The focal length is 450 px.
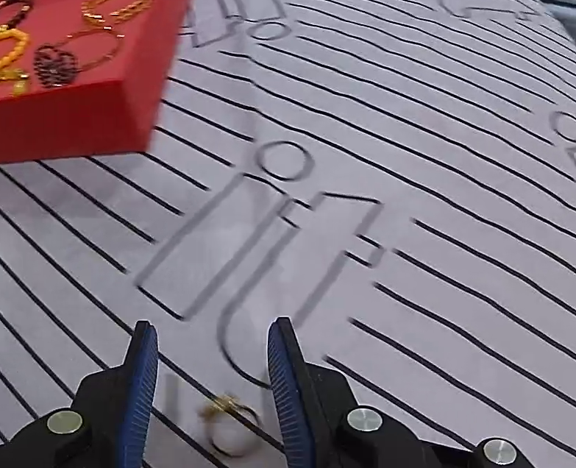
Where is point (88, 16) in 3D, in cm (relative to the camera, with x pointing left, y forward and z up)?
(15.0, 30.1, 17.1)

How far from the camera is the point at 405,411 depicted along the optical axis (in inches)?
6.16

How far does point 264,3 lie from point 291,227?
0.643 ft

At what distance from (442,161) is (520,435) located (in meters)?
0.132

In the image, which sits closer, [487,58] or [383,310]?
[383,310]

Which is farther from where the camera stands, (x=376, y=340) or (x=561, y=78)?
(x=561, y=78)

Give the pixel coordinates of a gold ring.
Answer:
(230,424)

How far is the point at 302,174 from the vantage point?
216 millimetres

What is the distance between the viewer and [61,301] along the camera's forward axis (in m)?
0.183

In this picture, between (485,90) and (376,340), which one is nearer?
(376,340)

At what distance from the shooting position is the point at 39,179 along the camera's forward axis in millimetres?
220

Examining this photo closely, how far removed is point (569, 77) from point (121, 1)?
34.9cm

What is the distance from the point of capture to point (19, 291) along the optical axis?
0.185 metres

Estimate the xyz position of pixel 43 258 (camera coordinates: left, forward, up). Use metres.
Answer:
(0.115, 0.194, -0.012)

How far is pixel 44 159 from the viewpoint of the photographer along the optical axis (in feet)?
0.742

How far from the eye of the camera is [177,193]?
0.696 feet

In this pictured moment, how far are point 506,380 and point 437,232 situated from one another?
7.1 centimetres

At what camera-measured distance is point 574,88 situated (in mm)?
252
